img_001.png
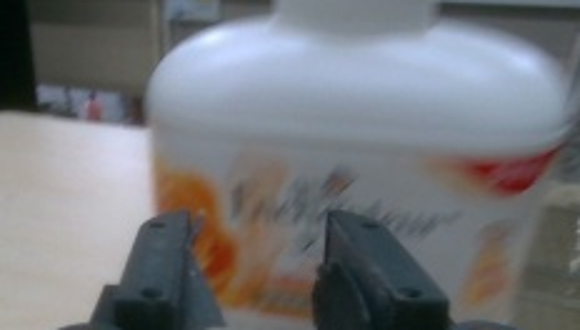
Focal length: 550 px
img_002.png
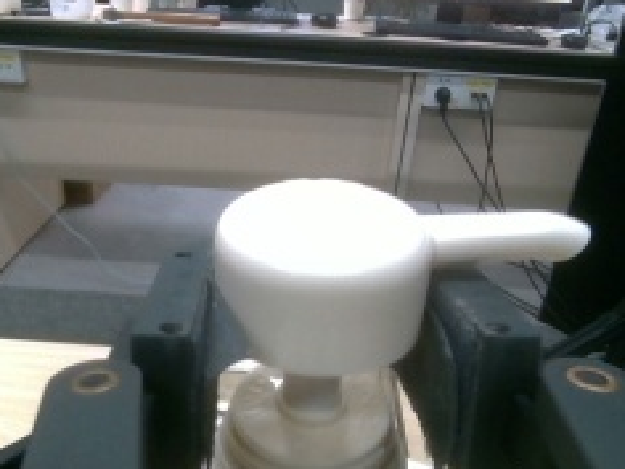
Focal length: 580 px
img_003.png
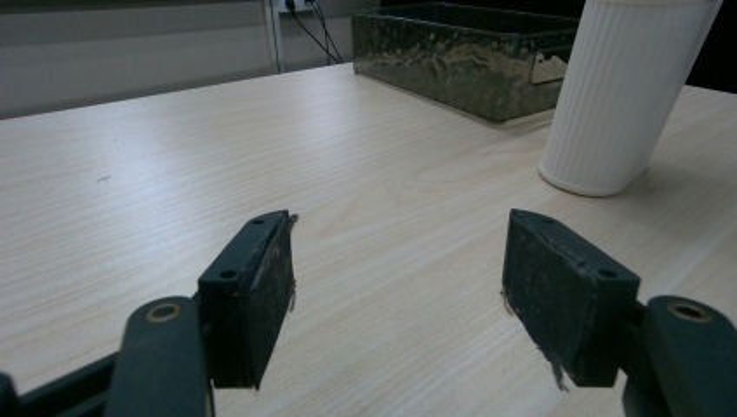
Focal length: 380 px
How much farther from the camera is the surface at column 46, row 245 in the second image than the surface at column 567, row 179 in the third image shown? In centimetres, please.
158.7 cm.
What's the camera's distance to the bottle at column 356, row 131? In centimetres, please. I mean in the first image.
11.4 cm.
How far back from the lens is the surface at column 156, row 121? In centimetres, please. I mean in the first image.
12.5 cm.
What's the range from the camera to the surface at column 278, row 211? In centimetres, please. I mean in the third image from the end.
12.1 cm.
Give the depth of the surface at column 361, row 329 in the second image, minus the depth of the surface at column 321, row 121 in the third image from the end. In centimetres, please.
-3.3 cm.
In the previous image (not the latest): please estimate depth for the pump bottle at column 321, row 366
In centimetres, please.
8.2 cm.
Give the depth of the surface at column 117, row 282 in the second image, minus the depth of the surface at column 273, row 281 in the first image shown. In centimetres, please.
156.5 cm.
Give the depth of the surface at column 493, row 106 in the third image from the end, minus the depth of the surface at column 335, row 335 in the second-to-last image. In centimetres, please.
3.3 cm.
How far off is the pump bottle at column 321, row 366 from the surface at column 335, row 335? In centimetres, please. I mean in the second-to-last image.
0.5 cm.
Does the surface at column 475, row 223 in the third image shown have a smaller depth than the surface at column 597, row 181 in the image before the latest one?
Yes.
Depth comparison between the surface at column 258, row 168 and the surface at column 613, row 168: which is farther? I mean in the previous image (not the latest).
The surface at column 258, row 168.
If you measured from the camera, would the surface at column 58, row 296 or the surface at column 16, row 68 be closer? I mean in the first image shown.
The surface at column 58, row 296.
